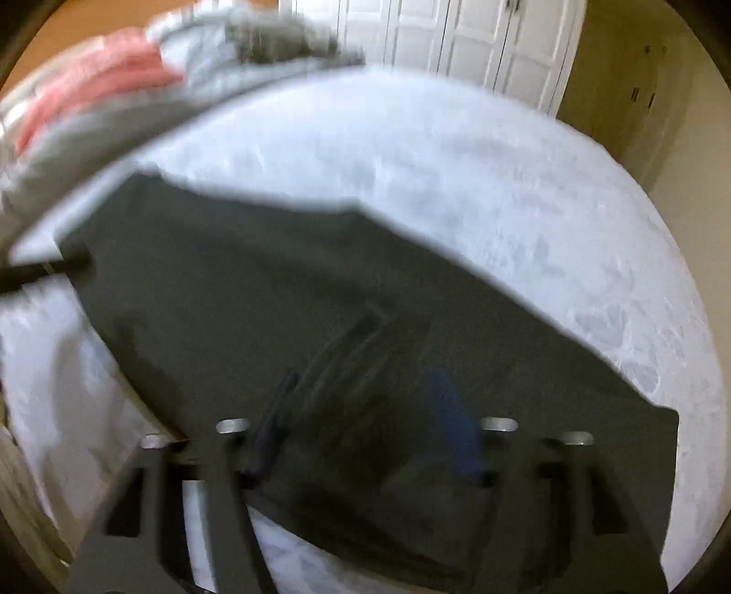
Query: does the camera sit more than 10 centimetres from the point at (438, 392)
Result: Yes
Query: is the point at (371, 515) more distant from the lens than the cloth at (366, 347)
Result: No
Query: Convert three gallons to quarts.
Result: 12 quarts
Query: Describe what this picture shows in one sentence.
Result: A blurry view past a gripper's jaws shows a dark piece of fabric spread on a pale, patterned bed, with heaped cloth and white cabinet doors in the background.
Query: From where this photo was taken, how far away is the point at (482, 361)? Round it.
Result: Around 17 centimetres
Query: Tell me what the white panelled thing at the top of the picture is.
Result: It looks like a row of white cabinet or wardrobe doors.
